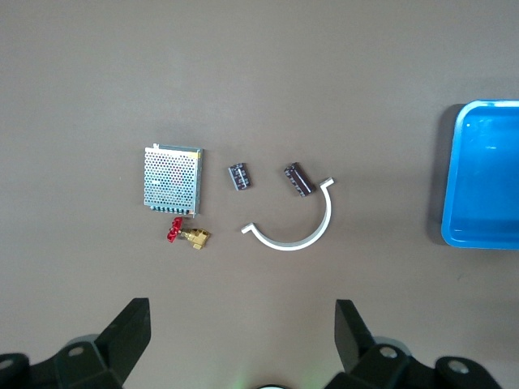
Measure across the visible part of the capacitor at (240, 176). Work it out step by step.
Actual span ≈ 4.7 cm
Edge pixels: (236, 165), (244, 188)
Span in pixels = √((244 - 236)² + (188 - 165)²) = 24 px
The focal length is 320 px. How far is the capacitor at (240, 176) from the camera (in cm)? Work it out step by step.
Distance from the camera = focal length × actual span / span in pixels = 320 × 4.7 / 24 = 62.7 cm
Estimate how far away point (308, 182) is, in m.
0.588
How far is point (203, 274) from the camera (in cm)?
65.3
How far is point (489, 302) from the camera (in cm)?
62.8
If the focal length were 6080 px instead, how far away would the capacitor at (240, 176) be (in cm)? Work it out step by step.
Distance from the camera = focal length × actual span / span in pixels = 6080 × 4.7 / 24 = 1190.7 cm
